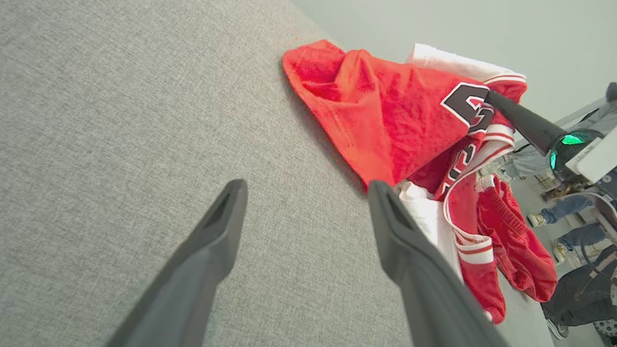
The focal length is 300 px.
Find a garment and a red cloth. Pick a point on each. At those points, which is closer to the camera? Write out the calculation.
Garment: at (411, 124), depth ≈ 29.5 cm
Red cloth: at (527, 267), depth ≈ 39.9 cm
Depths: 29.5 < 39.9
Closer: garment
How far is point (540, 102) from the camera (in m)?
0.718
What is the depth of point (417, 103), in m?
0.293
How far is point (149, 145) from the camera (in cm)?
16.6
